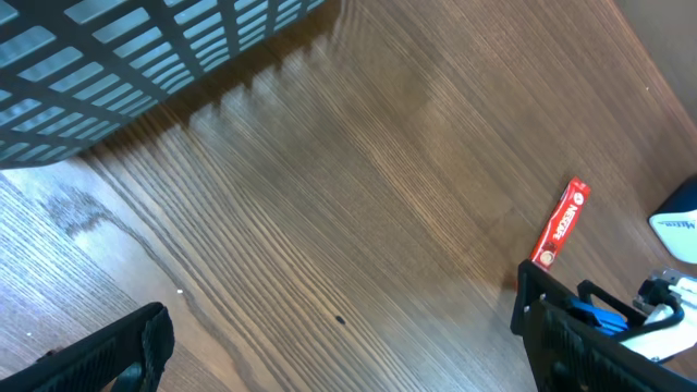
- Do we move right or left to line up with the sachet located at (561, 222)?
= right
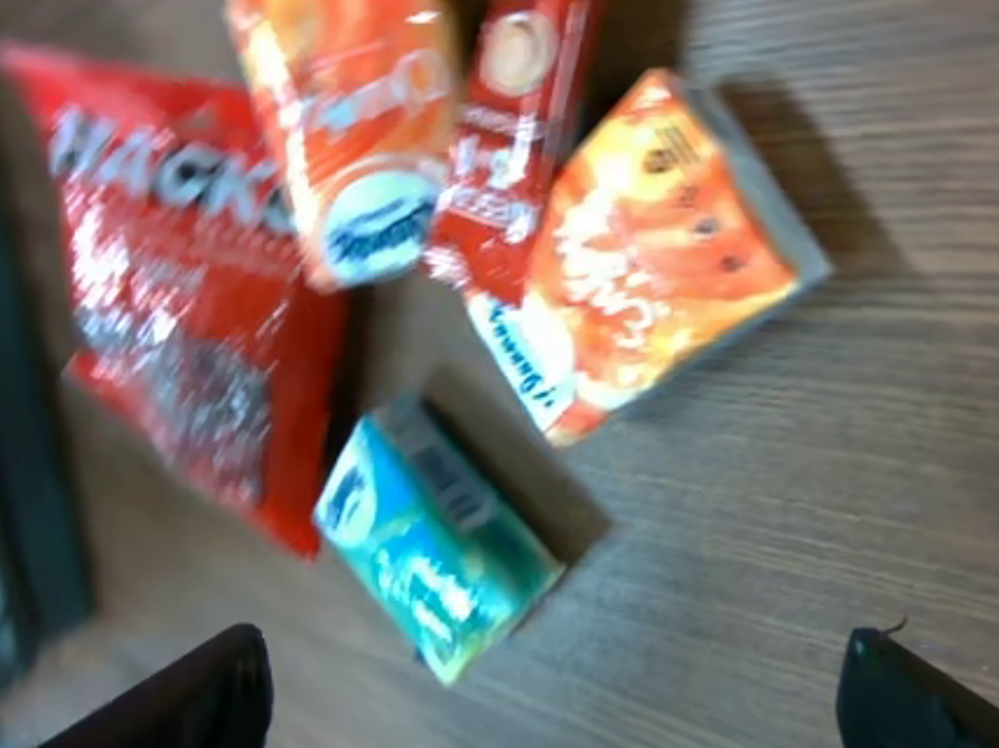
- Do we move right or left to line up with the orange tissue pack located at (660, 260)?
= right
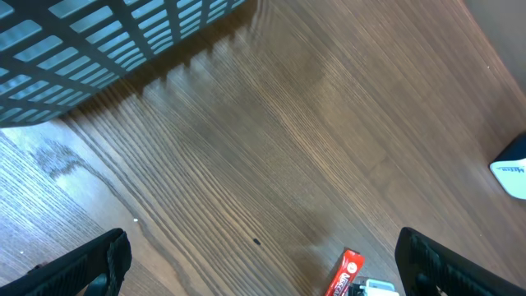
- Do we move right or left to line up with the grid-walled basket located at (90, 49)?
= left
